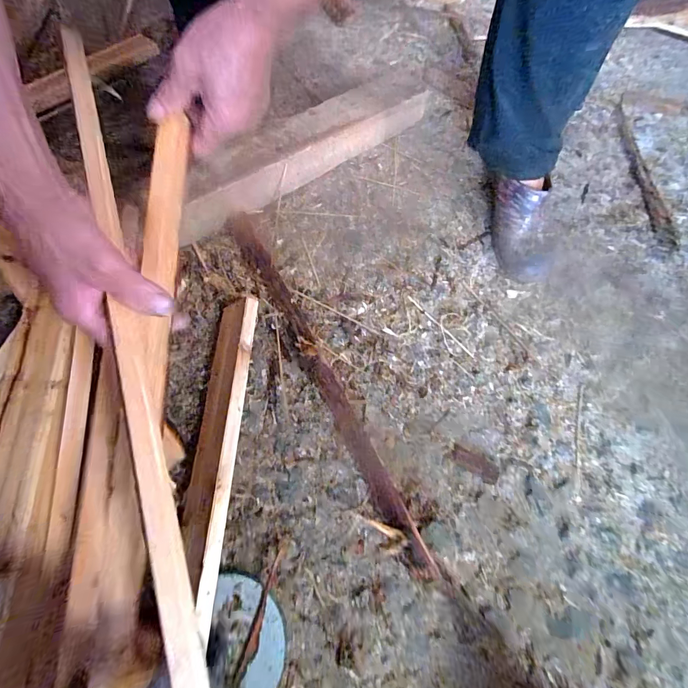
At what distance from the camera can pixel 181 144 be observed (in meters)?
0.29

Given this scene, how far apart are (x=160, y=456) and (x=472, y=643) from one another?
0.35 m

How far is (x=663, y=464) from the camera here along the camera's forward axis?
17.90 inches

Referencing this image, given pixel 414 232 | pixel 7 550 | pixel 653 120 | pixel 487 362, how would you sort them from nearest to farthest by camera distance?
pixel 7 550
pixel 487 362
pixel 414 232
pixel 653 120

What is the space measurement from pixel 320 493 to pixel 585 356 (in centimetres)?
36.9

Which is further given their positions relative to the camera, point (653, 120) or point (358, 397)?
point (653, 120)

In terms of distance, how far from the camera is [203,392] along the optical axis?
0.44 metres

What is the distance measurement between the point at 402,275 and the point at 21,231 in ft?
1.32

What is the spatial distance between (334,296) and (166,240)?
0.24 meters

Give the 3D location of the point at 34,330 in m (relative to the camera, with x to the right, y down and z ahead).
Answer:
(-0.309, -0.016, 0.361)

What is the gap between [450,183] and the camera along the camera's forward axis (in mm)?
562

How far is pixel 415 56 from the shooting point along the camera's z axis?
0.64 m

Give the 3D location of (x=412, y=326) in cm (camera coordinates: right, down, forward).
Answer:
(8.7, -2.7, 48.8)

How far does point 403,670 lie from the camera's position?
0.38 m

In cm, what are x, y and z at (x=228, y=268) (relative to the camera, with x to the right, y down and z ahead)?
(-15.3, -10.3, 47.8)

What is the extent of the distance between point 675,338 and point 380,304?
391 millimetres

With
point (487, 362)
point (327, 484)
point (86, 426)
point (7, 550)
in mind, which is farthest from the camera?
point (487, 362)

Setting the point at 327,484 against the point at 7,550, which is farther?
the point at 327,484

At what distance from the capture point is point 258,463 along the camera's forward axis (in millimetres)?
425

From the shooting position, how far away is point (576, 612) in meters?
0.40

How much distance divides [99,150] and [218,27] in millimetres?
146

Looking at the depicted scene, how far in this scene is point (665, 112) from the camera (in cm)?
61.7

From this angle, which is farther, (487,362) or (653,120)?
(653,120)
